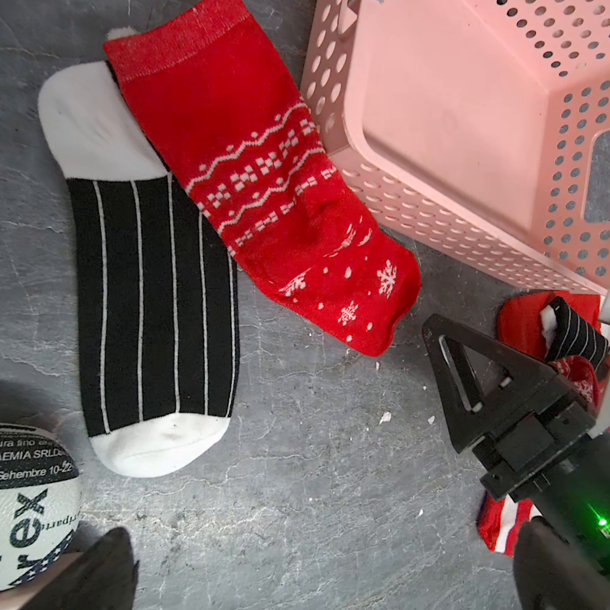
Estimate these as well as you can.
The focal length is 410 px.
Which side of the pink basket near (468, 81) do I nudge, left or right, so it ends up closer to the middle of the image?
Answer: right
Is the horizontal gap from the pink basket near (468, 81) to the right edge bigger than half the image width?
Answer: no
